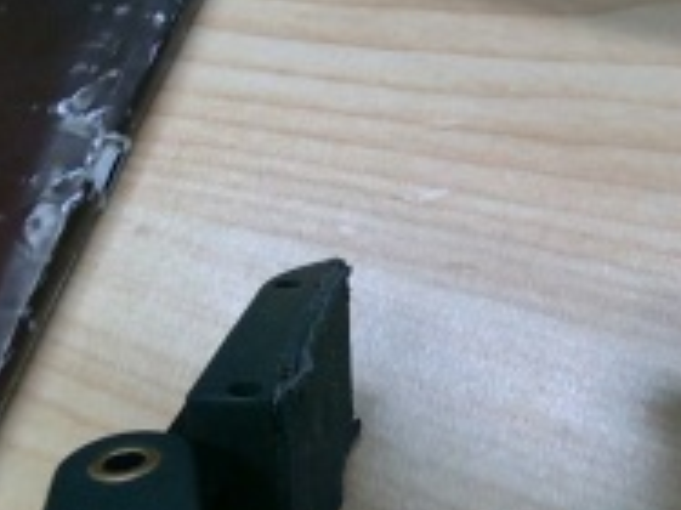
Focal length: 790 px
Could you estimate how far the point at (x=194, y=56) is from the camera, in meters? 0.146 m
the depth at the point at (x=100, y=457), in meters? 0.068 m
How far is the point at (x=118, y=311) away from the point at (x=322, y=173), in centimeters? 3.7 cm
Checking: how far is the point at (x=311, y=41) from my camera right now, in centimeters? 14.6 cm
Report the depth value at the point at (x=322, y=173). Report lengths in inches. 5.1 in
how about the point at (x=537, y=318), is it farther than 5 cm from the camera Yes
